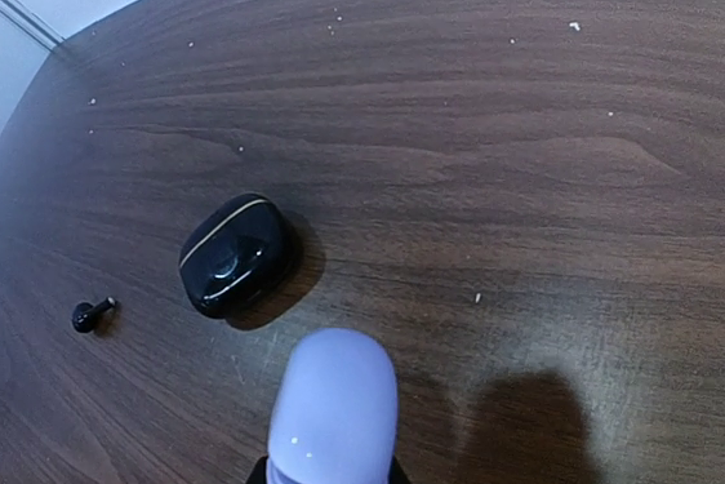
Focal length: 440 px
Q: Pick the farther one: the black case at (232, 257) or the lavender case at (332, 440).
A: That would be the black case.
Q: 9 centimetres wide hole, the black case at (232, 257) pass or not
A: yes
